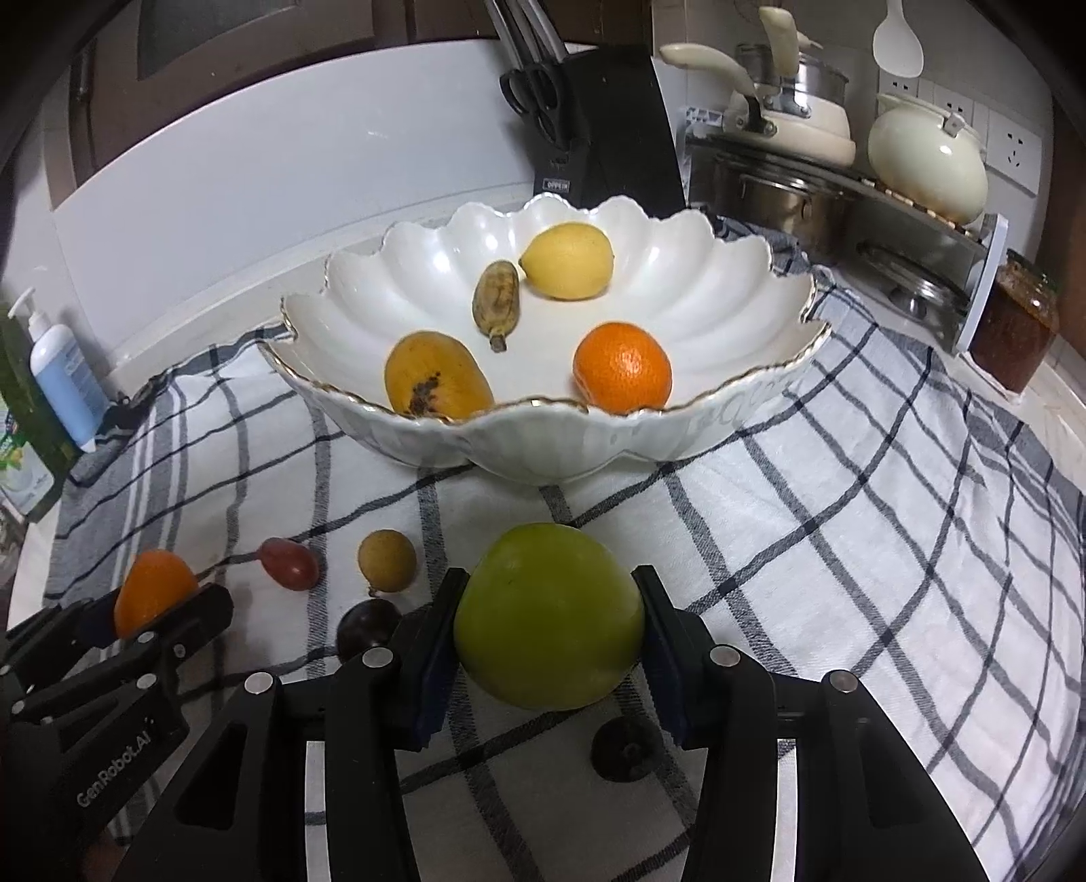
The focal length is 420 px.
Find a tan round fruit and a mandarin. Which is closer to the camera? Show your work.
Tan round fruit: at (387, 560), depth ≈ 13.8 cm
Mandarin: at (622, 370), depth ≈ 16.3 cm
Compare the depths: 13.8 < 16.3
Closer: tan round fruit
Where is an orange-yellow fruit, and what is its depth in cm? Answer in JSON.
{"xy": [435, 377], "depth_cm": 15.1}
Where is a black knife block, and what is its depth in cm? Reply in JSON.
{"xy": [598, 123], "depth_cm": 27.8}
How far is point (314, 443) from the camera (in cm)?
20.4
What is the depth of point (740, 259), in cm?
22.6
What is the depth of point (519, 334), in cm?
25.1
